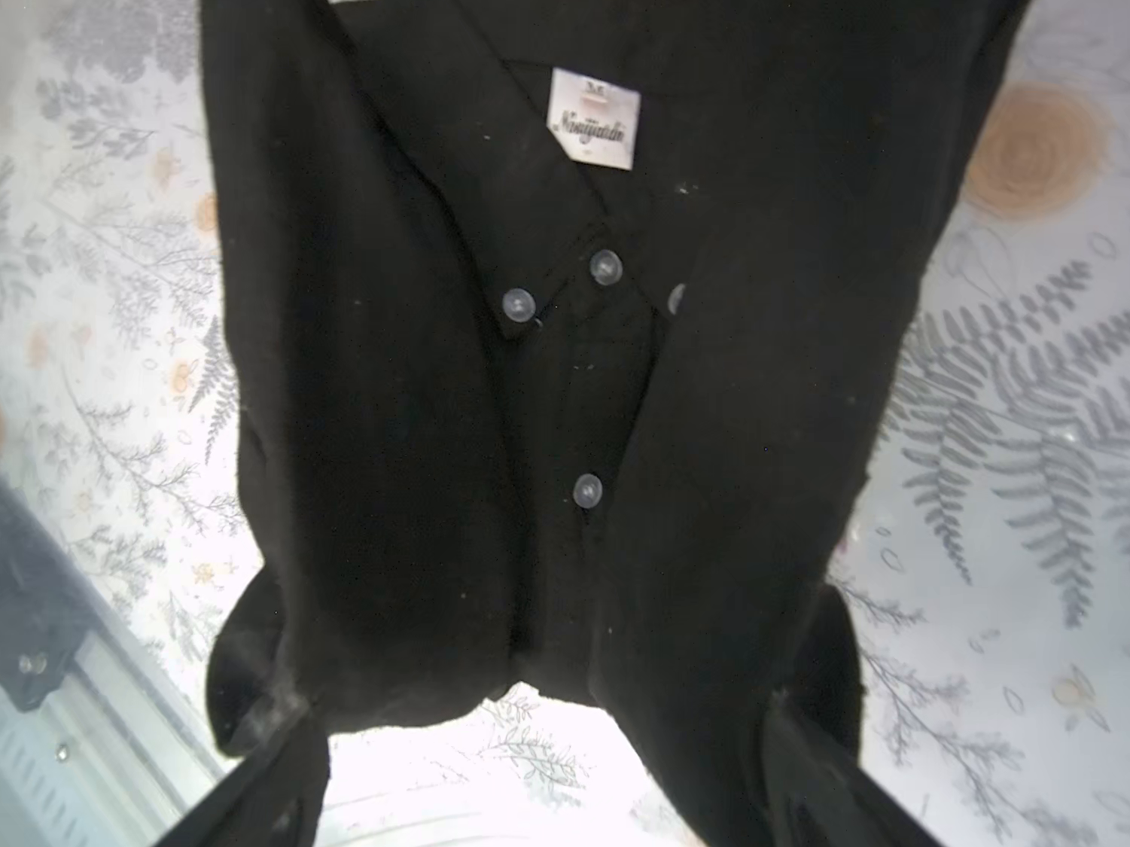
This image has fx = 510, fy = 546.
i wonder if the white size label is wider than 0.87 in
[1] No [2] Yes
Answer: [2] Yes
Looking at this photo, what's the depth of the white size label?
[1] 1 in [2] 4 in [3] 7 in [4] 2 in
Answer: [3] 7 in
